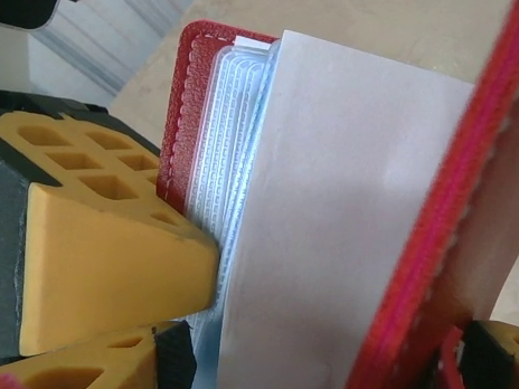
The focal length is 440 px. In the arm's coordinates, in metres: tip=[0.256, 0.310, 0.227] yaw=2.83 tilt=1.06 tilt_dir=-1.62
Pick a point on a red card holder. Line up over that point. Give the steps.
Red card holder: pixel (501, 162)
Going straight down, the gripper lands at: (327, 341)
Error right in the picture ≈ 0.041 m
Error up in the picture ≈ 0.016 m
Picture right, in the arm's axes = (cos(yaw), sin(yaw)) = (cos(2.83), sin(2.83)) = (-0.952, 0.307)
Picture up, in the arm's axes = (-sin(yaw), cos(yaw)) = (-0.307, -0.952)
Move = error right × picture right + error up × picture up = 0.041 × (-0.952, 0.307) + 0.016 × (-0.307, -0.952) = (-0.044, -0.003) m
Goal = tip + move = (0.256, 0.310) + (-0.044, -0.003) = (0.212, 0.307) m
Length of the move = √((-0.044)² + (-0.003)²) = 0.044 m
Lined up before moving (within 0.02 m)? 0.044 ≥ 0.02, so no
